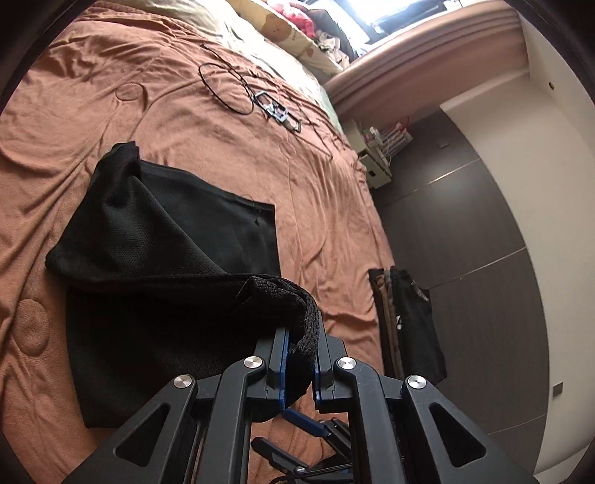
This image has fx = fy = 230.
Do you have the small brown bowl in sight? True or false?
false
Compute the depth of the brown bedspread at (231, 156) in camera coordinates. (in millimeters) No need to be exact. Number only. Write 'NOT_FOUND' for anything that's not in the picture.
363
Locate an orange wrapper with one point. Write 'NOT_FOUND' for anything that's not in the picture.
NOT_FOUND
